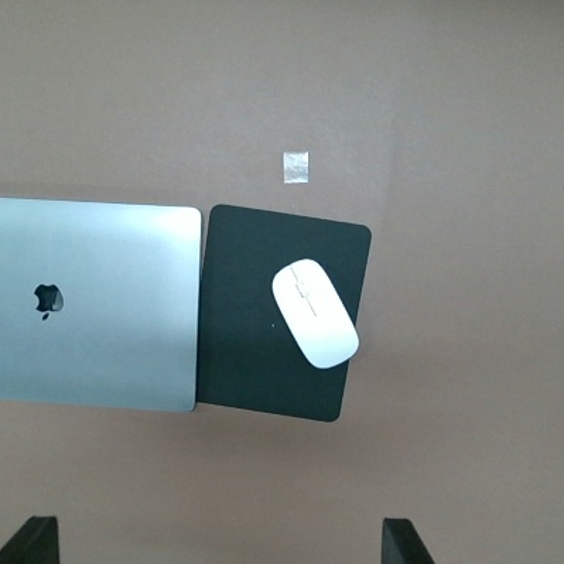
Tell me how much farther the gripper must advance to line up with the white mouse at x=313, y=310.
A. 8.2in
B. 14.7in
B
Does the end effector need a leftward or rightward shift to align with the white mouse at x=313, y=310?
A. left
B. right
B
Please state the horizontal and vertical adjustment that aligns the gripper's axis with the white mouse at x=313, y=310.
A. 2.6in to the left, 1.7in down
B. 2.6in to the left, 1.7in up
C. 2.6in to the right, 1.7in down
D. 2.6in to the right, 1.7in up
D
